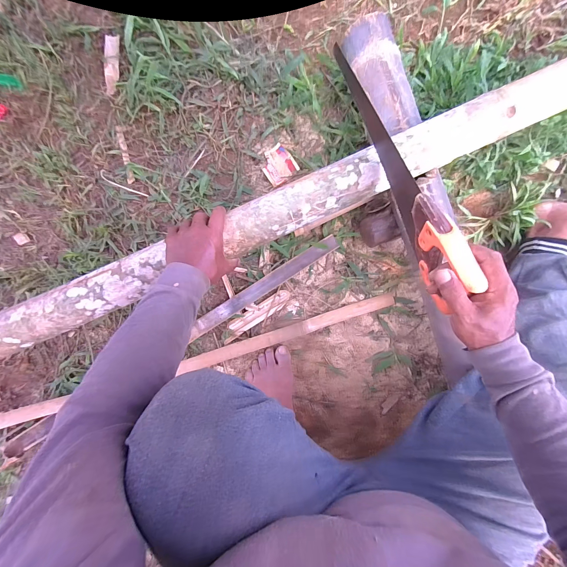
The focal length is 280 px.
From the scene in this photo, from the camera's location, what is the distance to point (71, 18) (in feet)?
2.519

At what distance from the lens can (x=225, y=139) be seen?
0.678m

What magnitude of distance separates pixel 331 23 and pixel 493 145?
1.683ft

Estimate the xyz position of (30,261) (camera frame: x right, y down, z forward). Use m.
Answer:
(-0.617, -0.055, 0.673)

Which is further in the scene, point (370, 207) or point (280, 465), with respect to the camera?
point (370, 207)

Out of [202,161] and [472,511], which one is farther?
[202,161]

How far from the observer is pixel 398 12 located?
707mm

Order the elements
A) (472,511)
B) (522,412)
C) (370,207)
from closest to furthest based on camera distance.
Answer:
1. (522,412)
2. (472,511)
3. (370,207)

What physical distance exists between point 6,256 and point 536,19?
4.681ft

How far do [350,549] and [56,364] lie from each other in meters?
0.719

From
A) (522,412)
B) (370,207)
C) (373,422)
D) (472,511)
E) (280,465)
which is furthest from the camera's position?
(370,207)

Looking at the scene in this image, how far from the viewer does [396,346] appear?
2.012 ft

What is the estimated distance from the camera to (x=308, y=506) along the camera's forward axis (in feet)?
0.909

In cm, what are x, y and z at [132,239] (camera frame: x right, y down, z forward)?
(-36.2, -10.5, 66.1)

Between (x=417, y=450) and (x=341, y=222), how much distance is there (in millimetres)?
473

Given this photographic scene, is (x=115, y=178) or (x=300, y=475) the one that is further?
(x=115, y=178)

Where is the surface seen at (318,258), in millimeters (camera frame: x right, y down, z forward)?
(82, -58, 650)

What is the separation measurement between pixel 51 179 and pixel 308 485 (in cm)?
87.6

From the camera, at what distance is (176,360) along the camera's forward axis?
357 millimetres

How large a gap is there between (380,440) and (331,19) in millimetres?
1036

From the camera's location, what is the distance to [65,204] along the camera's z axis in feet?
2.248

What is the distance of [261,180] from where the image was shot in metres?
0.679

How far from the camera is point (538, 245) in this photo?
56.9 cm
